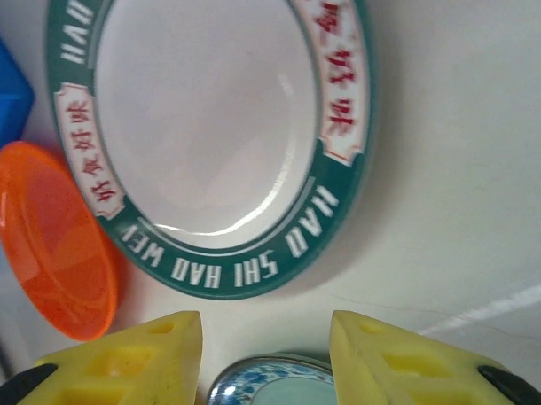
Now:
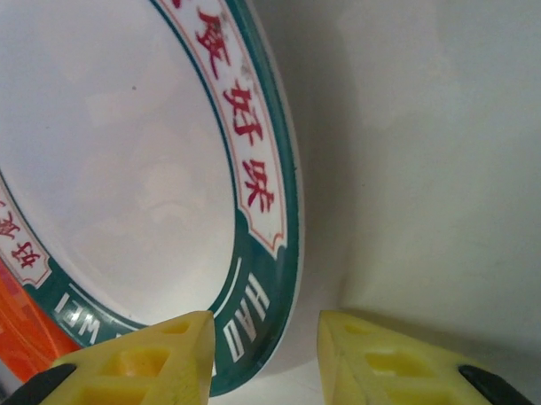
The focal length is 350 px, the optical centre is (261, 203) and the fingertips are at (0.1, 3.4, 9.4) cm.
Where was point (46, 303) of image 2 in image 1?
[114, 232]
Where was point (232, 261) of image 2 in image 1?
[303, 182]
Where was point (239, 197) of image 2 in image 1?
[320, 129]
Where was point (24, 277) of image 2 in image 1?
[98, 210]
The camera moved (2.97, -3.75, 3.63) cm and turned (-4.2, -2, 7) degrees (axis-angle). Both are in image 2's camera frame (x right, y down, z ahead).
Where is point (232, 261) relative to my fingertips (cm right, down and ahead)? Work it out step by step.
Match in image 1: (303, 182)
Lens distortion: small
Corrected for the turn = (303, 182) rotated by (4.2, 2, -7) degrees = (311, 150)
Disparity in y = 150 - 261 = -111 px
Pixels from centre = 150 - 203 = -53 px
Depth = (focal length * move down - pixels from centre * move ahead) / disparity = (350 * (-3.75) - (-53) * 3.63) / (-111) = (-1312.5 - (-192.39)) / (-111) = -1120.11 / (-111) = 10.1 cm
Right of the camera = (x - centre x) * depth / focal length = (232 - 261) * 10.1 / 350 = -0.8 cm
Down from the camera = (y - centre y) * depth / focal length = (261 - 203) * 10.1 / 350 = 1.7 cm
From the fingertips = (right, down, depth) - fingertips = (-0.8, 1.7, 10.1) - (0.1, 3.4, 9.4) = (-0.9, -1.7, 0.7) cm
Would the fingertips close on that exact spot? maybe
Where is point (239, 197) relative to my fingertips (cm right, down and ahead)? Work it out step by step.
Match in image 1: (320, 129)
Lens distortion: small
Corrected for the turn = (320, 129) rotated by (4.2, 2, -7) degrees = (323, 94)
Disparity in y = 94 - 197 = -103 px
Pixels from centre = 94 - 203 = -109 px
Depth = (focal length * move down - pixels from centre * move ahead) / disparity = (350 * (-3.75) - (-109) * 3.63) / (-103) = (-1312.5 - (-395.67)) / (-103) = -916.83 / (-103) = 8.9 cm
Right of the camera = (x - centre x) * depth / focal length = (239 - 261) * 8.9 / 350 = -0.6 cm
Down from the camera = (y - centre y) * depth / focal length = (197 - 203) * 8.9 / 350 = -0.2 cm
From the fingertips = (right, down, depth) - fingertips = (-0.6, -0.2, 8.9) - (0.1, 3.4, 9.4) = (-0.7, -3.6, -0.5) cm
Would the fingertips close on that exact spot? no
